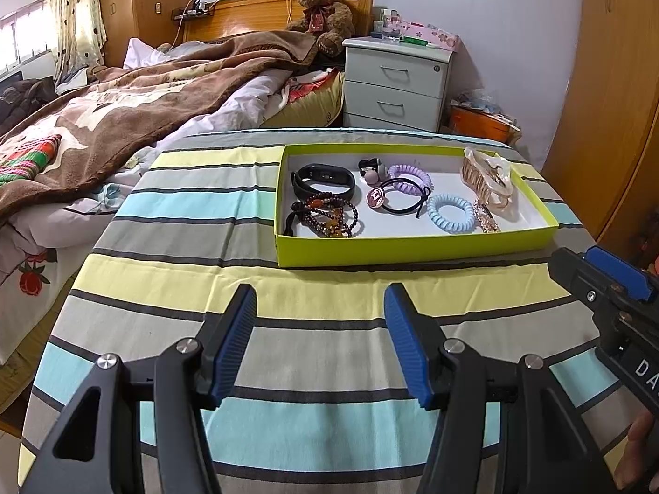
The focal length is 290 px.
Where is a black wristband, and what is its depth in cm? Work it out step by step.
Location: (322, 173)
Endpoints: (291, 181), (354, 182)
Span in pixels = sqrt((354 - 291)^2 + (182 - 181)^2) = 63 px
Actual span ≈ 6.7 cm
Distance = focal length * actual span / span in pixels = 290 * 6.7 / 63 = 30.8 cm
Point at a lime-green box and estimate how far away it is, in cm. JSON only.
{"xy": [443, 169], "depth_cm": 34.0}
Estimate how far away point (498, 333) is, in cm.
17.3
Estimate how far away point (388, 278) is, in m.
0.217
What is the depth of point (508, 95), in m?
1.111
